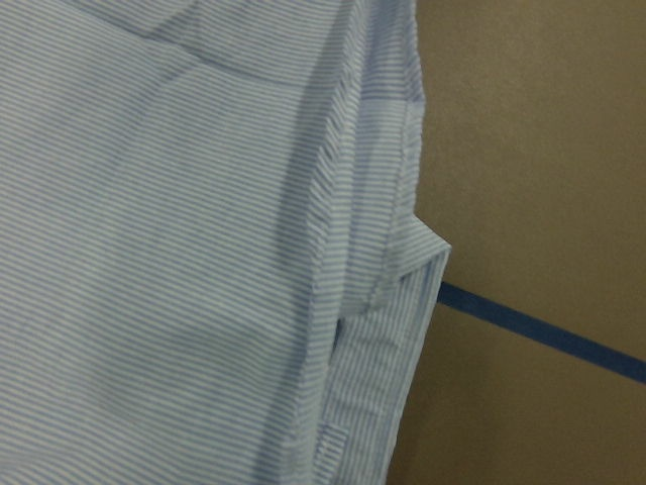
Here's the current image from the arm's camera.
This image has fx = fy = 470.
Question: How far is pixel [477, 58] from where the picture was taken, in mm?
Answer: 235

Question: Give the depth of pixel [562, 199] relative to the camera. (in mm)
Answer: 229

Question: depth of pixel [356, 280]
(in mm)
Answer: 195

Question: Quick one: depth of pixel [305, 425], in mm?
Answer: 183

